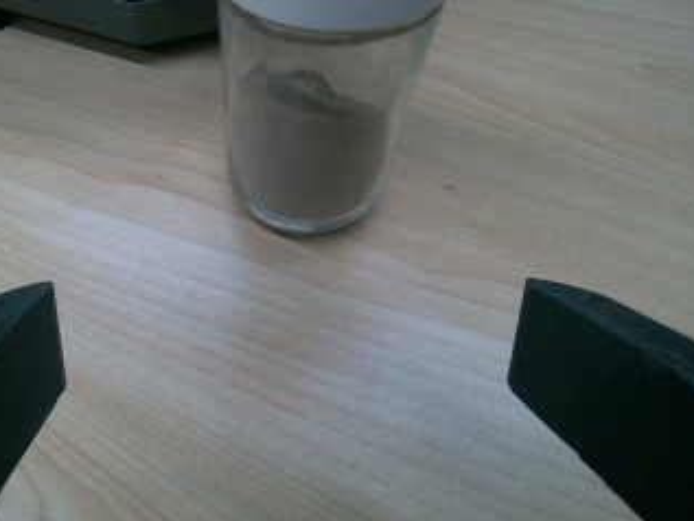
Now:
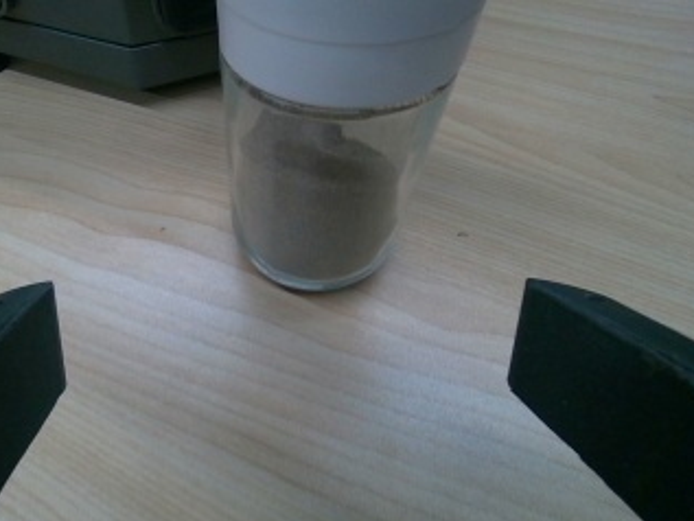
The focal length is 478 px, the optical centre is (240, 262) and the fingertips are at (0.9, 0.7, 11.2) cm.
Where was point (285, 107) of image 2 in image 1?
[280, 34]
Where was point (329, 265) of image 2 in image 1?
[319, 205]
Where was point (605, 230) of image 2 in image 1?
[587, 186]
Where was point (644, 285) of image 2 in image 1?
[622, 236]
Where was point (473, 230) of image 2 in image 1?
[460, 184]
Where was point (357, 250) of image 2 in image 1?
[347, 190]
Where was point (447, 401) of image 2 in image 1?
[435, 338]
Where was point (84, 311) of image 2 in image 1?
[82, 251]
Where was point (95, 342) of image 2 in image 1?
[91, 280]
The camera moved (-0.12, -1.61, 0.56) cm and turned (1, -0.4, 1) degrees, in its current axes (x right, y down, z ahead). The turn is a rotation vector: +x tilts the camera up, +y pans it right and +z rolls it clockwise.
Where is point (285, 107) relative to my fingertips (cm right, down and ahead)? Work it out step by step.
Match in image 1: (280, 34)
Lens distortion: small
Without the rotation = (280, 34) rotated by (-1, 0.4, -1) degrees = (279, 43)
Parallax in y = 43 - 107 = -64 px
Pixels from centre = 43 - 262 = -219 px
Depth = (focal length × move down - pixels from centre × move ahead) / parallax = (478 × (-1.61) - (-219) × 0.56) / (-64) = (-769.58 - (-122.64)) / (-64) = -646.94 / (-64) = 10.1 cm
Right of the camera = (x - centre x) × depth / focal length = (285 - 240) × 10.1 / 478 = 1.0 cm
Down from the camera = (y - centre y) × depth / focal length = (107 - 262) × 10.1 / 478 = -3.3 cm
Offset = (right, down, depth) - fingertips = (1.0, -3.3, 10.1) - (0.9, 0.7, 11.2) = (0.1, -4.0, -1.1) cm
Between the fingers? no
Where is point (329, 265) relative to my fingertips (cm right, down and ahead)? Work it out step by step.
Match in image 1: (319, 205)
Lens distortion: small
Without the rotation = (319, 205) rotated by (-1, 0.4, -1) degrees = (321, 212)
Parallax in y = 212 - 265 = -53 px
Pixels from centre = 212 - 262 = -50 px
Depth = (focal length × move down - pixels from centre × move ahead) / parallax = (478 × (-1.61) - (-50) × 0.56) / (-53) = (-769.58 - (-28)) / (-53) = -741.58 / (-53) = 14.0 cm
Right of the camera = (x - centre x) × depth / focal length = (329 - 240) × 14.0 / 478 = 2.6 cm
Down from the camera = (y - centre y) × depth / focal length = (265 - 262) × 14.0 / 478 = 0.1 cm
Offset = (right, down, depth) - fingertips = (2.6, 0.1, 14.0) - (0.9, 0.7, 11.2) = (1.7, -0.6, 2.8) cm
Between the fingers? no
